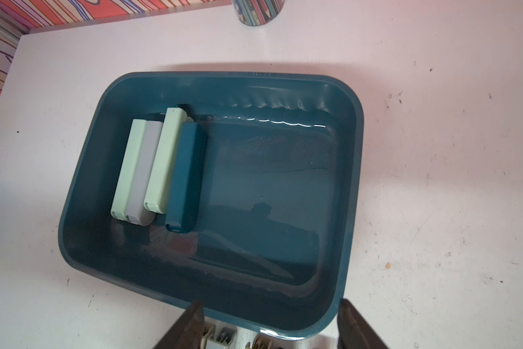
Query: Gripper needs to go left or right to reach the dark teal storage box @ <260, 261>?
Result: For the dark teal storage box @ <260, 261>, it's left.
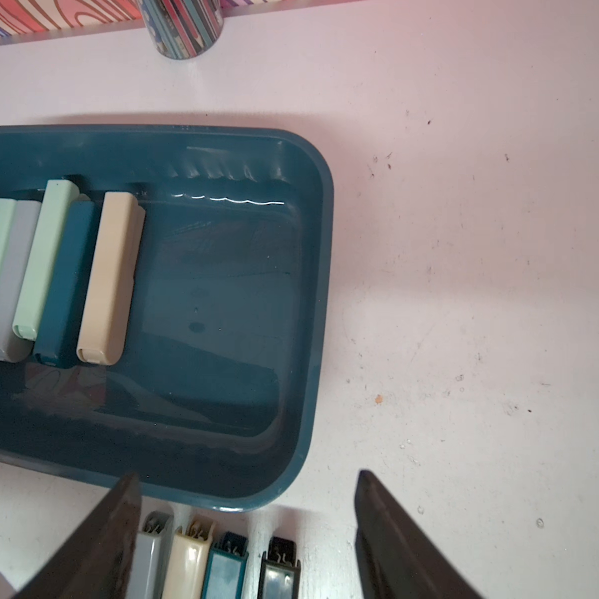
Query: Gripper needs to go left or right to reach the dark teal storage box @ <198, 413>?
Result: For the dark teal storage box @ <198, 413>, it's left.
